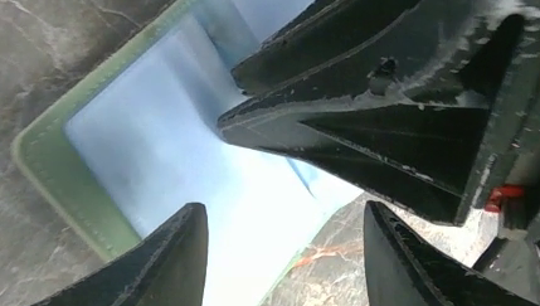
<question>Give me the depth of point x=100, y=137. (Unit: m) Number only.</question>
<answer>0.177</answer>
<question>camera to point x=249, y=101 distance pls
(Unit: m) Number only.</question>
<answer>0.162</answer>
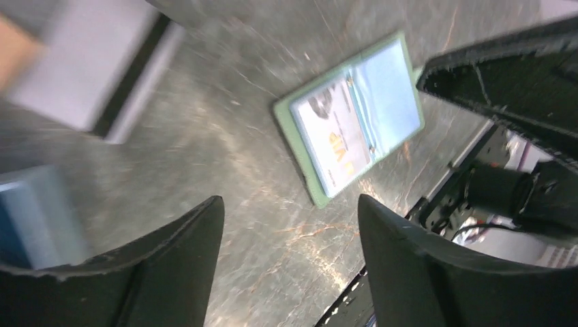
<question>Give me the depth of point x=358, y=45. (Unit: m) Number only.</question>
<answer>0.264</answer>
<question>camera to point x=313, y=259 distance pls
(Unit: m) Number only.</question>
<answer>0.281</answer>
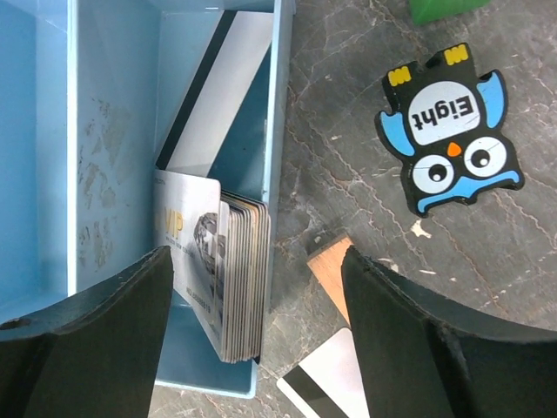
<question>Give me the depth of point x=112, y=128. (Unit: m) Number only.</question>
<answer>0.156</answer>
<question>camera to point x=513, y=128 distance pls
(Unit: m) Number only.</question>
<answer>0.185</answer>
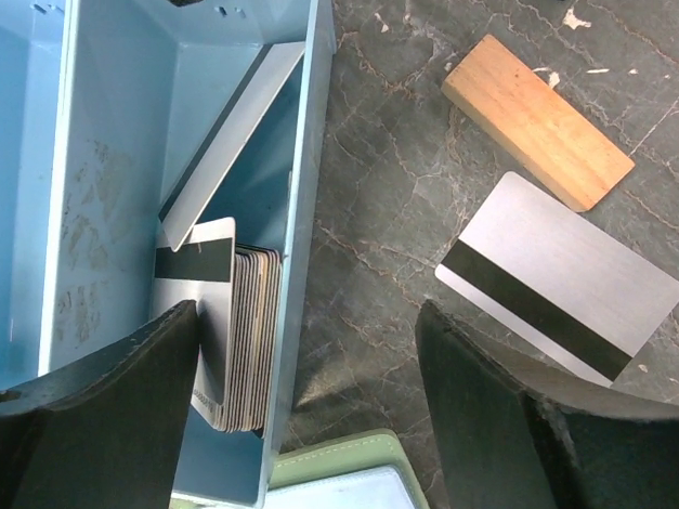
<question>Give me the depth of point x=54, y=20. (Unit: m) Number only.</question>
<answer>0.181</answer>
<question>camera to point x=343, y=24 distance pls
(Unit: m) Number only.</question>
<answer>0.201</answer>
